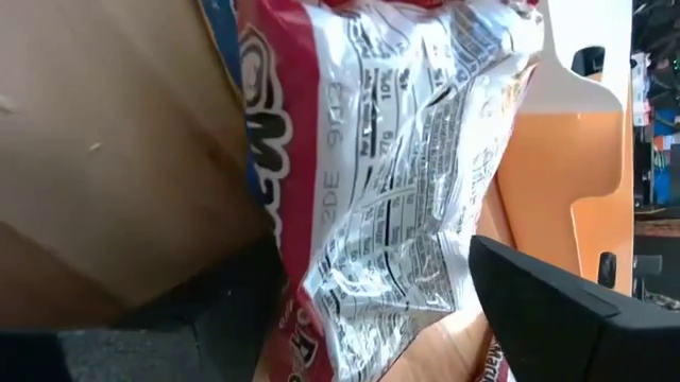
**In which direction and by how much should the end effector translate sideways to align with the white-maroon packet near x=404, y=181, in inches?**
right: 0.1 in

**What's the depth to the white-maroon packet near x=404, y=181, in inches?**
3.2 in

